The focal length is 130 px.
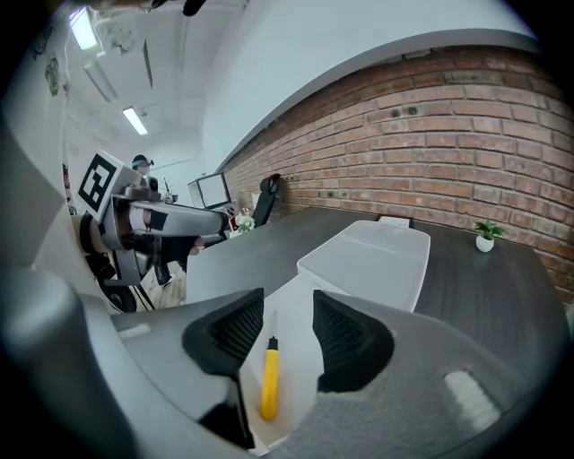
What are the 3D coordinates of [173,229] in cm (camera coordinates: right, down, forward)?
(-11.4, 0.5, 11.6)

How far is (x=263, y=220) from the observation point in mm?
937

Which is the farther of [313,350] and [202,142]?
[202,142]

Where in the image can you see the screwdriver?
(266, 381)

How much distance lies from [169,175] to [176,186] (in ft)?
1.192

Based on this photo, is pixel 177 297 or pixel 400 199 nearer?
pixel 400 199

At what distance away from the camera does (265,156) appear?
116.7 centimetres

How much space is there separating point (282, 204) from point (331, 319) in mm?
1169

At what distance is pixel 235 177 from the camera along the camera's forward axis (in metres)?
2.069

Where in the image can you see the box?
(295, 368)

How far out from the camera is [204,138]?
2.598 meters

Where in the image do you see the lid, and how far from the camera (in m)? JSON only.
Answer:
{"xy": [371, 251], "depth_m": 0.232}

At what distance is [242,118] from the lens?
98.9 cm

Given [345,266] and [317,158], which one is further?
[317,158]

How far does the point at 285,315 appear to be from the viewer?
217 millimetres

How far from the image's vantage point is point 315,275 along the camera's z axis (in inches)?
8.19

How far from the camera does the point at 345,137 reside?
55.6 cm

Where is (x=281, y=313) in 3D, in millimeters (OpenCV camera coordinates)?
(-8, 161, 220)

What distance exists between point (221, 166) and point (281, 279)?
2.593m

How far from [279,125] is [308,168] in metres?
0.413
